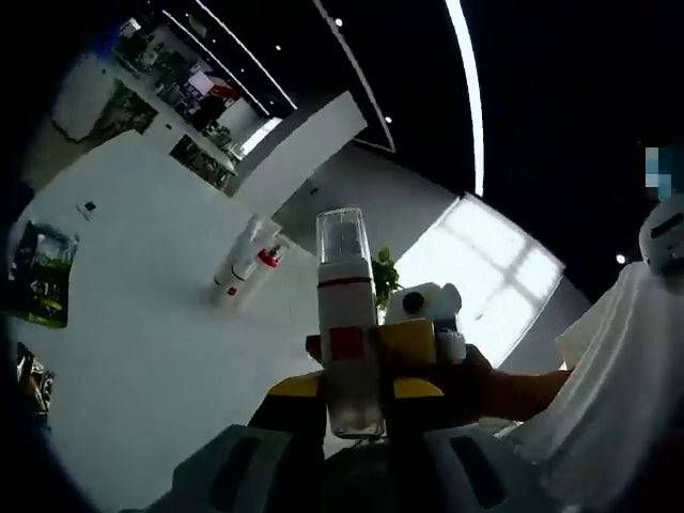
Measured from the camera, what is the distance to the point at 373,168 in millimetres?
3396

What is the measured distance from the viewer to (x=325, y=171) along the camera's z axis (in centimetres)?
367.4

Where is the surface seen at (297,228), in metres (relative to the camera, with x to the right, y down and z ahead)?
(-0.864, -0.655, 3.447)

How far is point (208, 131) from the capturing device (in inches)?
119.55

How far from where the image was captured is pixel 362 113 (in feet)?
9.55

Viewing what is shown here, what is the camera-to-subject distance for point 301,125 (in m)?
2.33

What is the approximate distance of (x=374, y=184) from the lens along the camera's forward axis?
3.28m

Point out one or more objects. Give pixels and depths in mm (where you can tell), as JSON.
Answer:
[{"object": "white garment", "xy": [631, 374]}, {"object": "white pump bottle", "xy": [345, 310], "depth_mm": 109}, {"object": "white table", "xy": [139, 353]}]

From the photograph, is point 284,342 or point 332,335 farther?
point 284,342

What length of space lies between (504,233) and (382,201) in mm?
1776

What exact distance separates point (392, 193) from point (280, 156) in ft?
5.41

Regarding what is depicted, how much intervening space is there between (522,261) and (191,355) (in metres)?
3.06

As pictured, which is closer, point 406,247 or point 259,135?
point 406,247

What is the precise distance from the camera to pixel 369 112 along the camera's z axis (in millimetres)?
2798

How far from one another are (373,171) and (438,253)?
5.643 ft

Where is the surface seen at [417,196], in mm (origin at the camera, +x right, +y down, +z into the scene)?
(914, -1041, 2987)

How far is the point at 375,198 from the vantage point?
3190 millimetres

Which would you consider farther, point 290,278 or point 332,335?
point 290,278
